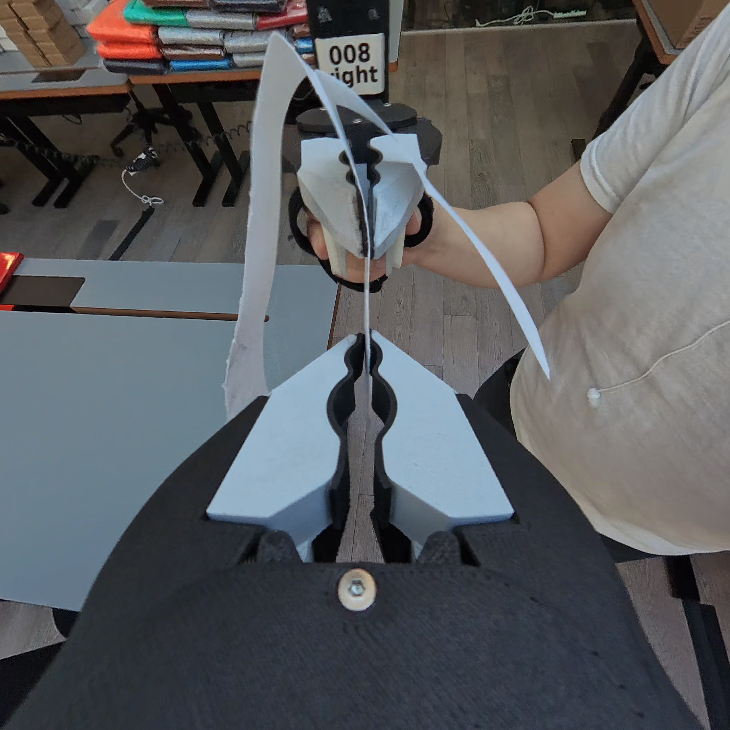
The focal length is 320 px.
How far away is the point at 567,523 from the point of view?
6.3 cm

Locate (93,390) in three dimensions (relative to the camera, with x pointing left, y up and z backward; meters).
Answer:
(0.602, -0.057, -0.724)

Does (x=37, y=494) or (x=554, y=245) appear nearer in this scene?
(x=554, y=245)

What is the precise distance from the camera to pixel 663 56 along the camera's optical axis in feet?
4.203

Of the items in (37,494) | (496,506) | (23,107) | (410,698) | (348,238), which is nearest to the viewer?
(410,698)

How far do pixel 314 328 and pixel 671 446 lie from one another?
62.3cm

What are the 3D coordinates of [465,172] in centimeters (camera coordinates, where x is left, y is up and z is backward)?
(-66.7, 127.5, -213.2)

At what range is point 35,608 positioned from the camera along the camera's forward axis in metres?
1.248

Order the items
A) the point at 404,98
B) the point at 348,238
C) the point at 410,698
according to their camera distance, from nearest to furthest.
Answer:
the point at 410,698, the point at 348,238, the point at 404,98

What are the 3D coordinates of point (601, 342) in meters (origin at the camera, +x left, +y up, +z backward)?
(-0.251, 0.024, -0.342)

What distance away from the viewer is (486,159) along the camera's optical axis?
2.177 meters

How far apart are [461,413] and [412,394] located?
1.5cm

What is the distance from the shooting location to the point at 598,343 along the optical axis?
13.65 inches

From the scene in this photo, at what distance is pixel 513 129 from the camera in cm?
230.0

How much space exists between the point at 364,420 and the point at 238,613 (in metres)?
1.414

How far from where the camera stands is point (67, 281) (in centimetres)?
87.7

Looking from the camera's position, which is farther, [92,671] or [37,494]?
[37,494]

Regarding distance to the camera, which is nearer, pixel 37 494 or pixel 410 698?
pixel 410 698

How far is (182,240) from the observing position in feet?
6.796

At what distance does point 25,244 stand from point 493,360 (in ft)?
10.078

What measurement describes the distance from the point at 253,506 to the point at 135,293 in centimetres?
98.3

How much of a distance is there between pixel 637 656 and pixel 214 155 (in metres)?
2.989

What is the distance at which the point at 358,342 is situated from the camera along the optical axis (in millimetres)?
124
